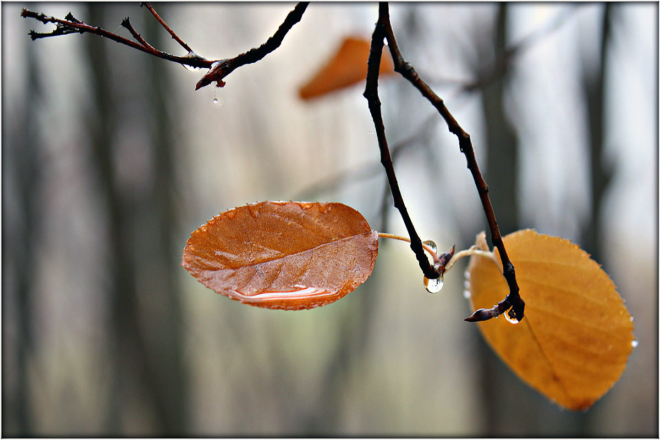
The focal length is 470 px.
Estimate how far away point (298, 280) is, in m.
0.112
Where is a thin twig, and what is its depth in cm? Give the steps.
Pixel: (385, 149)
Endpoints: (379, 16), (425, 275)
Size in pixels = √((425 - 379)² + (275 - 16)²) = 263 px
Physical size ≈ 5.7 cm
Distance = focal length · physical size / size in pixels = 470 · 5.7 / 263 = 10.2 cm
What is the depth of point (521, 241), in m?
0.151
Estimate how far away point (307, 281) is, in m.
0.111
